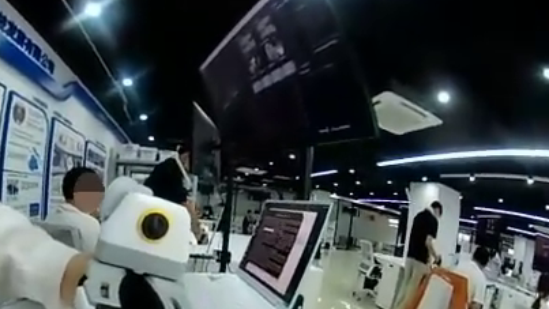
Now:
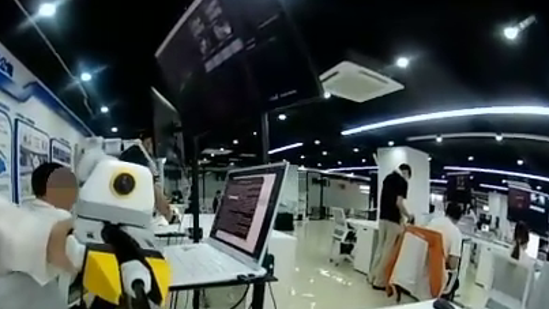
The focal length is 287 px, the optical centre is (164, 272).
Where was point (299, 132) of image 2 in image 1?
[335, 159]
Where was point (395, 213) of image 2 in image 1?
[423, 252]
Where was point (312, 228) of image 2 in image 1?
[338, 258]
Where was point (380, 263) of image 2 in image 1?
[403, 302]
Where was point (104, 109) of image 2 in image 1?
[142, 117]
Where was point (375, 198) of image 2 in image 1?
[404, 233]
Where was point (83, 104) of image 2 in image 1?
[123, 109]
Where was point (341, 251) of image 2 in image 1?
[365, 285]
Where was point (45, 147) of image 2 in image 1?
[80, 149]
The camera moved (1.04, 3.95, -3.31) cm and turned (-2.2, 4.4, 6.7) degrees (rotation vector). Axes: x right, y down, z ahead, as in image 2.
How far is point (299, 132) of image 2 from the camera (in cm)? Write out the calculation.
In image 1: (335, 159)
Lens distortion: too large to triangulate
Depth by eye ≈ 441.2 cm
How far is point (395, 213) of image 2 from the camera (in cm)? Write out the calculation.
In image 1: (423, 252)
Lens distortion: too large to triangulate
Depth by eye ≈ 245.6 cm
